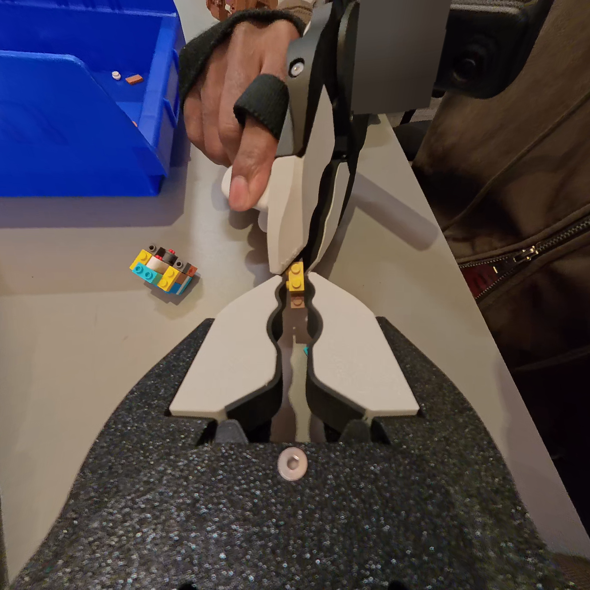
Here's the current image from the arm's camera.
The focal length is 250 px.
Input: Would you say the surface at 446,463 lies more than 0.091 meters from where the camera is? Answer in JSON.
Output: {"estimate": false}
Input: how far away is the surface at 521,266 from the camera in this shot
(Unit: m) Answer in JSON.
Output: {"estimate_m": 0.211}
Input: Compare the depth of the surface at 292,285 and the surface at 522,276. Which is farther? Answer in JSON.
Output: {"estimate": "surface at 522,276"}
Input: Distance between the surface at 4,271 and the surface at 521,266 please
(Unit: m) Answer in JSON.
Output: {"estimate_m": 0.407}
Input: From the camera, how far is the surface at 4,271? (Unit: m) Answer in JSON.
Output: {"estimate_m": 0.181}
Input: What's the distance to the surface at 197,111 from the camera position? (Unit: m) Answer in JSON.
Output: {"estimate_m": 0.160}
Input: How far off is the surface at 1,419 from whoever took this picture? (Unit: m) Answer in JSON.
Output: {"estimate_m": 0.145}
